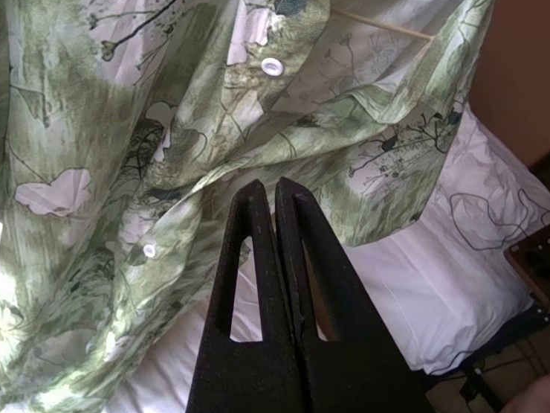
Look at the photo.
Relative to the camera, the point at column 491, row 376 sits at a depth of 182 cm.
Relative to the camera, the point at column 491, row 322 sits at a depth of 133 cm.
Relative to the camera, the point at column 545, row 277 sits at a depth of 118 cm.
